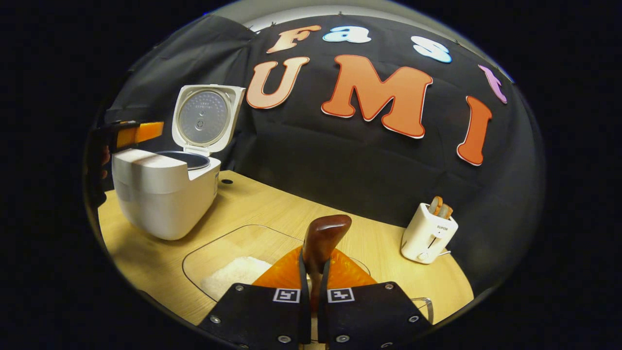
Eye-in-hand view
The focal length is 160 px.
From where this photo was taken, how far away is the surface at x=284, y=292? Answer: About 6.2 centimeters.
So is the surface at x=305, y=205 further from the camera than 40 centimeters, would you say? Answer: Yes.
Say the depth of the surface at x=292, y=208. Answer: About 59.2 centimeters.
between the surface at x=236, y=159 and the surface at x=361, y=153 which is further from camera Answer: The surface at x=236, y=159.
